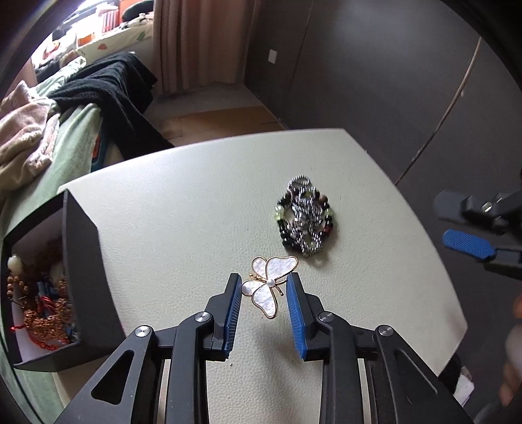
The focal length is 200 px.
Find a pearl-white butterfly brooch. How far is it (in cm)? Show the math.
Pixel: (272, 270)
Endpoints: (256, 306), (277, 256)
Span in the image = √((277 - 256)² + (306 - 256)²) = 54 px
Physical span ≈ 4.2 cm
Depth = focal length × physical span / span in the image = 200 × 4.2 / 54 = 15.6 cm
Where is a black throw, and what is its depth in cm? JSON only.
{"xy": [118, 83], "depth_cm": 41.3}
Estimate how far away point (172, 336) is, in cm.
6.7
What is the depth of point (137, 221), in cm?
15.5
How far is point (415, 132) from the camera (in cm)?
40.4
